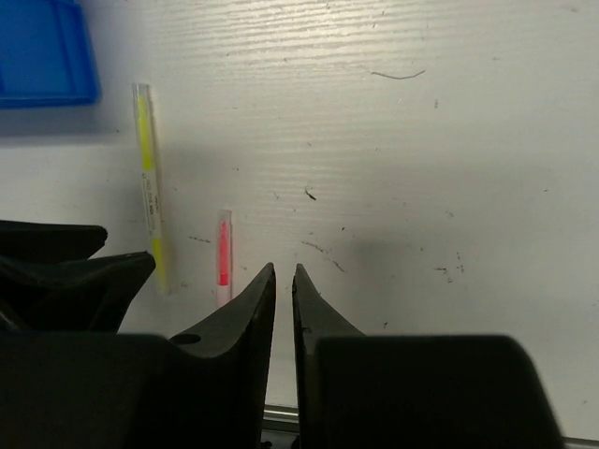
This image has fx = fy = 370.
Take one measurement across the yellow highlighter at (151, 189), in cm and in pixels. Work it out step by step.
Real size: about 14.8 cm
Edge pixels: (140, 84), (162, 293)
Apparent size = sqrt((162 - 140)^2 + (293 - 84)^2) = 210 px
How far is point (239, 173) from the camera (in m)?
0.236
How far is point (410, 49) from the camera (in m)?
0.197
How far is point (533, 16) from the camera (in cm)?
18.3
